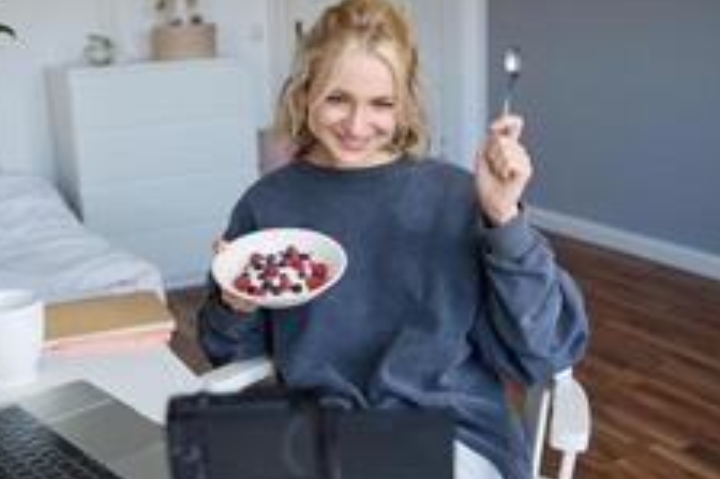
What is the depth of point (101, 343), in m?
1.238
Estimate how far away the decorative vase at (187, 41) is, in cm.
376.4
